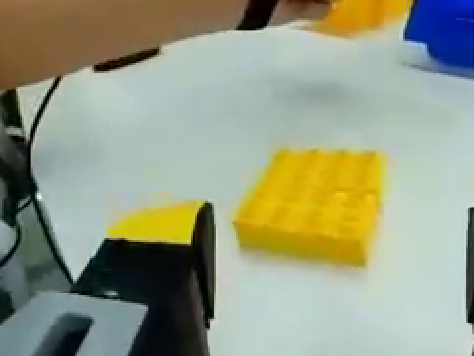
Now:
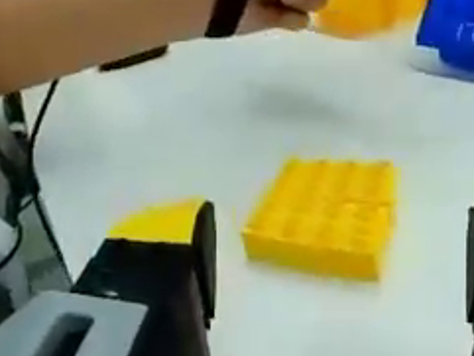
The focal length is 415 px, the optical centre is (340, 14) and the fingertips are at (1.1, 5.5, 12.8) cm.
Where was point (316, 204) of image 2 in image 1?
[305, 192]
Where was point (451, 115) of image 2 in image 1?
[439, 106]
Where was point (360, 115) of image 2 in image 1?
[350, 108]
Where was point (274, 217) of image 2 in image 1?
[264, 205]
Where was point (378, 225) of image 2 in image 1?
[366, 212]
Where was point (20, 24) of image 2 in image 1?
[22, 17]
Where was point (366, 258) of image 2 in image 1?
[354, 244]
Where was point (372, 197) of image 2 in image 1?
[361, 185]
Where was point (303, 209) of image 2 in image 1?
[293, 197]
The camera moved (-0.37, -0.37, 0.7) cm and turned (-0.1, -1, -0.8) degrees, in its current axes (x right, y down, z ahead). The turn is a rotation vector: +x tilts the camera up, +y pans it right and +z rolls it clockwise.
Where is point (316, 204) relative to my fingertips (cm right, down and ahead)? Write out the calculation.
In image 1: (305, 192)
Lens distortion: too large to triangulate
Depth by eye: about 18.3 cm
Right of the camera: about -1.1 cm
Down from the camera: about 9.1 cm
Offset = (right, down, depth) - fingertips = (-1.1, 9.1, 18.3) - (1.1, 5.5, 12.8) = (-2.2, 3.6, 5.5) cm
Between the fingers? no
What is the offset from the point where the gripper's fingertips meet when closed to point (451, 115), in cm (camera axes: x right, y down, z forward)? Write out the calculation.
In image 1: (439, 106)
Lens distortion: small
With the camera's turn undone = (439, 106) rotated by (0.1, 1, 0.8) degrees = (445, 107)
Parallax in y = 107 - 115 = -8 px, too small to triangulate
Depth by eye: about 29.3 cm
Right of the camera: about 8.2 cm
Down from the camera: about 7.5 cm
Offset = (right, down, depth) - fingertips = (8.2, 7.5, 29.3) - (1.1, 5.5, 12.8) = (7.1, 2.0, 16.5) cm
Between the fingers? no
